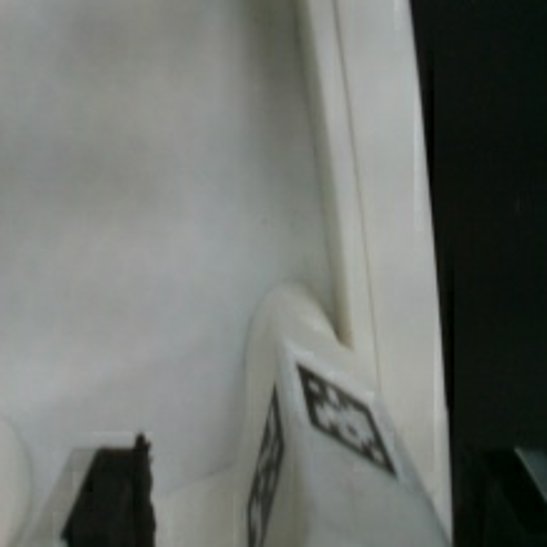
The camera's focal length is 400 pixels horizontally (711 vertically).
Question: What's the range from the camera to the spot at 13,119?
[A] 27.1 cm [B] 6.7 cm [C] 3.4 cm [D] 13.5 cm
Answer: [D] 13.5 cm

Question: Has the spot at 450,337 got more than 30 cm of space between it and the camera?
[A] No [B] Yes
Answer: [A] No

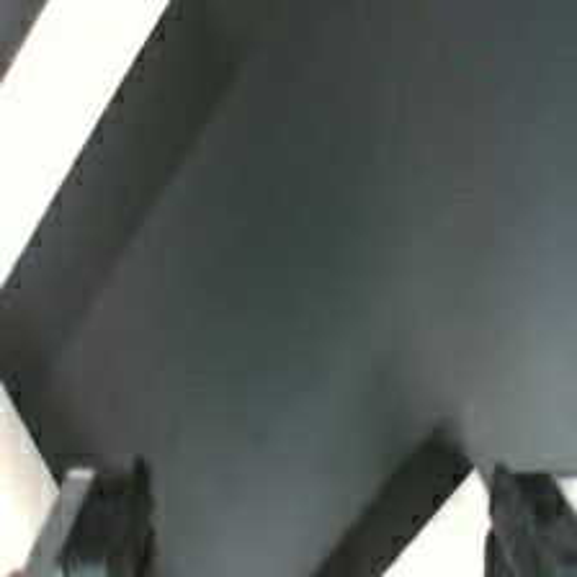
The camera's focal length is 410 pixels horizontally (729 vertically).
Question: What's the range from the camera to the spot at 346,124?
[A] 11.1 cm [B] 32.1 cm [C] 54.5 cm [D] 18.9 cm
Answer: [D] 18.9 cm

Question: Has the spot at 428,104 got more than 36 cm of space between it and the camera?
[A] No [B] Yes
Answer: [A] No

